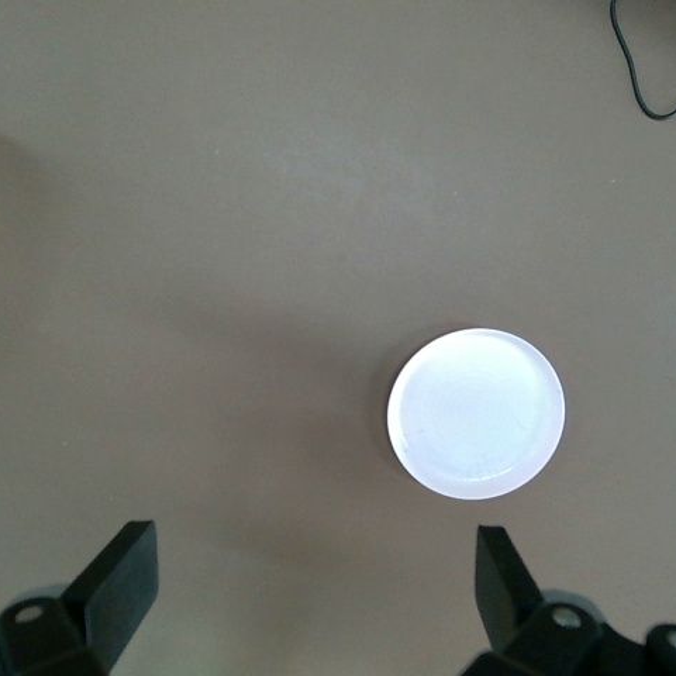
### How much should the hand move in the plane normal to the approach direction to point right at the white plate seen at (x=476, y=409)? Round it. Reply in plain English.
It's 14 cm to the right and 6 cm down in the gripper's frame.

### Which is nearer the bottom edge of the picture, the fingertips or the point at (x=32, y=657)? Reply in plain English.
The point at (x=32, y=657) is closer to the bottom edge than the fingertips.

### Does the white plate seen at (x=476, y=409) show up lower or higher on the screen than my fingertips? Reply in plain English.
The white plate seen at (x=476, y=409) is higher in the image.

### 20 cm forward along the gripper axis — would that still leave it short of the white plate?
yes

